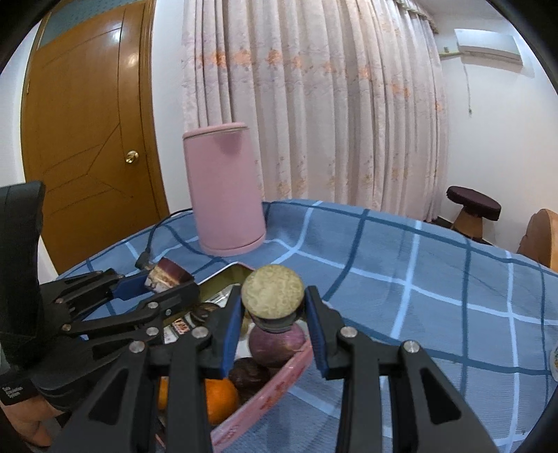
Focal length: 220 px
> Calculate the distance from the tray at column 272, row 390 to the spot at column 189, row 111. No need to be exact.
Approximately 96 cm
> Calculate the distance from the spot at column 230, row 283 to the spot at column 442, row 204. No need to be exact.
Approximately 260 cm
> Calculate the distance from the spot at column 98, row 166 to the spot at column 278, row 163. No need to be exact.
Approximately 91 cm
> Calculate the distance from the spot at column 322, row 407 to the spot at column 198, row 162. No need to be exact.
Approximately 36 cm
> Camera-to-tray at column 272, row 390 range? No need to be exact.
Approximately 13 cm
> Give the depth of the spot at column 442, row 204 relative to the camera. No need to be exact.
Approximately 186 cm
